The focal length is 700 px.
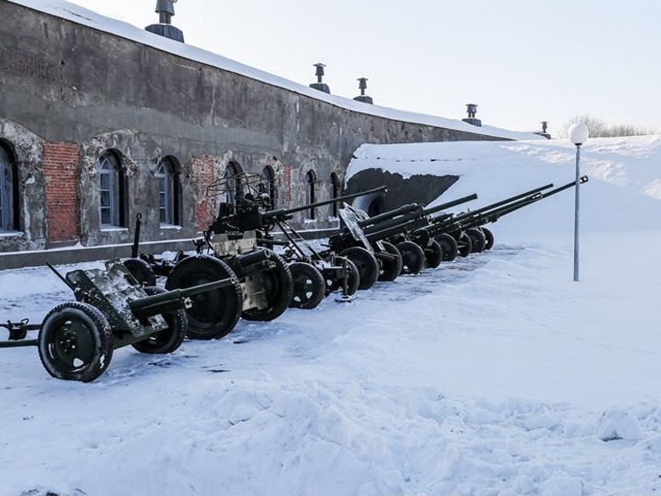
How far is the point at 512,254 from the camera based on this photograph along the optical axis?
50.6ft

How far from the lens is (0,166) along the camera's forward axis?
11.5 metres

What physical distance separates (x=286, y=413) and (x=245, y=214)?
5716 mm

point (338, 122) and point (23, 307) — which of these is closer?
point (23, 307)

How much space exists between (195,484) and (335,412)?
2.70 ft

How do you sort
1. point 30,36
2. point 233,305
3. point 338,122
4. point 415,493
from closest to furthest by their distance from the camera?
1. point 415,493
2. point 233,305
3. point 30,36
4. point 338,122

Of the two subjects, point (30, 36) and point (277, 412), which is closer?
point (277, 412)

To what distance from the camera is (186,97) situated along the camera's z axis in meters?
15.9

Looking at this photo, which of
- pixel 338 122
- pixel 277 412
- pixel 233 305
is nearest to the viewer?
pixel 277 412

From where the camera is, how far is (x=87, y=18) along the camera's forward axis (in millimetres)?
13268

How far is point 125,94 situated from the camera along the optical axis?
13960 millimetres

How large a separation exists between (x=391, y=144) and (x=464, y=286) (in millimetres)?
17490

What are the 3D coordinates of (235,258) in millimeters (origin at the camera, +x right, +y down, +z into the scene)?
(-989, 107, 7330)

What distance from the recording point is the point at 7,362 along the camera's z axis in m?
5.98

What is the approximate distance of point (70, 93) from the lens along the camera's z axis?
1259cm

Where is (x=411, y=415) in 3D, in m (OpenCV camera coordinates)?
(0.49, 1.01, 4.21)

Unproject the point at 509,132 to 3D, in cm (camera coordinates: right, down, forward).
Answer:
(1019, -660, 3949)

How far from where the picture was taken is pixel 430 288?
34.5 ft

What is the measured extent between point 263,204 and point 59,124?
4861 millimetres

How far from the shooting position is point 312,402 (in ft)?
12.9

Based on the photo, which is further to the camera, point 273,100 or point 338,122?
point 338,122

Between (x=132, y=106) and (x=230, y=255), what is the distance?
7.84 m

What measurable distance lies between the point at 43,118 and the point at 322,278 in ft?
21.2
